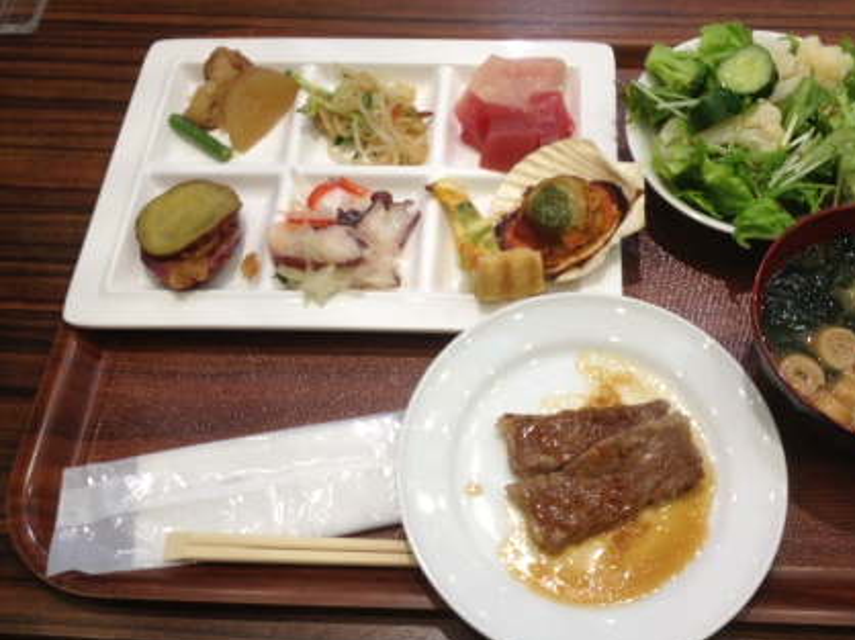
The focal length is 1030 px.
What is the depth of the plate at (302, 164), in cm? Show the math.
Opposite edges: (115, 150), (618, 157)
Actual size ≈ 28.4 cm
Size in the image = √((618 − 115)² + (157 − 150)²) = 503 px
Distance = focal length × actual size / size in the image = 1030 × 28.4 / 503 = 58.2 cm
